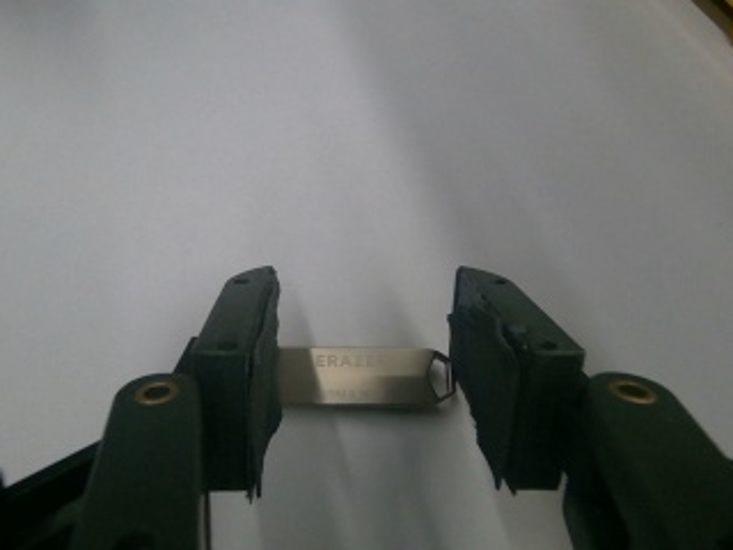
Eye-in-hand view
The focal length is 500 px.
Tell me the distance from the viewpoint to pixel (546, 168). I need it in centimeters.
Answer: 15.2
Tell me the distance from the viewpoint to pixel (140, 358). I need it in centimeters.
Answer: 10.7
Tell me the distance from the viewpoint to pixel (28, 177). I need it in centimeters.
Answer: 12.8
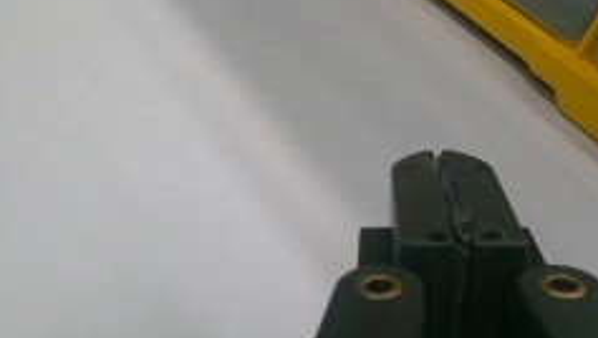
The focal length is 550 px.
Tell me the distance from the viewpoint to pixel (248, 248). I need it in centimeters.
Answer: 17.1
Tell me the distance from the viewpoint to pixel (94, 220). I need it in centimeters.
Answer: 17.0
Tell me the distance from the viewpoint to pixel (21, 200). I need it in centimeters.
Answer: 17.1
